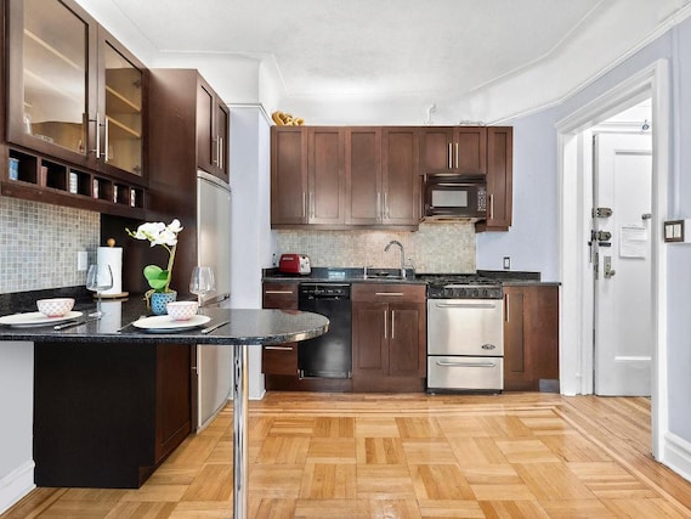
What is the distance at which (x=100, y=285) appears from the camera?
176 cm

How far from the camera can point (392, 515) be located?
6.00 ft

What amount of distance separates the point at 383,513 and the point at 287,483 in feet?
1.69

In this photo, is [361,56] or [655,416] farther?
[361,56]

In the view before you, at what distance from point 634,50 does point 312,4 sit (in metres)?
1.98

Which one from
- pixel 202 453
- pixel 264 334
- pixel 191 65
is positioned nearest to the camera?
pixel 264 334

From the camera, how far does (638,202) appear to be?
3.40m

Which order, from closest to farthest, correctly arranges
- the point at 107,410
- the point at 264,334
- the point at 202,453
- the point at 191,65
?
the point at 264,334 < the point at 107,410 < the point at 202,453 < the point at 191,65

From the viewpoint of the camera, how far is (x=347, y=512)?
1859 millimetres

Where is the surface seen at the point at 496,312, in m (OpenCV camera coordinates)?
(1.22, 0.43, 3.44)

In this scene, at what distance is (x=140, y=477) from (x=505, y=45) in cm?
364

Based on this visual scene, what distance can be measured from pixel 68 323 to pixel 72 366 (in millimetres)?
684

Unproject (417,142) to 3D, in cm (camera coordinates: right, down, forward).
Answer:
(64, -104, 382)

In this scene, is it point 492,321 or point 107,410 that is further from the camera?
point 492,321

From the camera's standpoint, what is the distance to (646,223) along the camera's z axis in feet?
11.1

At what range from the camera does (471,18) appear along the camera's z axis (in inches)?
113

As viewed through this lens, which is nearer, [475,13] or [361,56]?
[475,13]

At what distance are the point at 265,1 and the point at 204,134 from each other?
0.91m

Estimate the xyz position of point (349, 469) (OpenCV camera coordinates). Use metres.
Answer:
(0.02, 1.09, 2.23)

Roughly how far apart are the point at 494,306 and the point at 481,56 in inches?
79.0

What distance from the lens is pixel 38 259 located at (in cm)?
212

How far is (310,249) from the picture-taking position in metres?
4.16

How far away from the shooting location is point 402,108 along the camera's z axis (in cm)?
423
